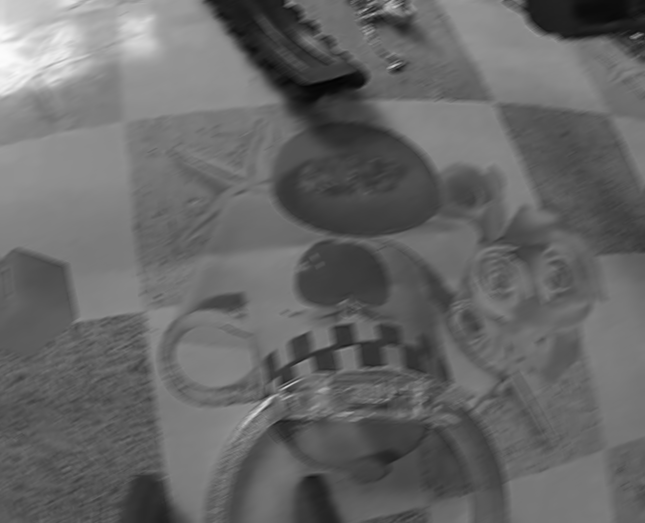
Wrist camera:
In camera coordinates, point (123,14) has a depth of 175 millimeters.
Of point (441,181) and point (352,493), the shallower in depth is point (352,493).
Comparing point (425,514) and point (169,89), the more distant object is point (169,89).
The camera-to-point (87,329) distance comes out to 127 millimeters.
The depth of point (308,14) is 190 millimeters.
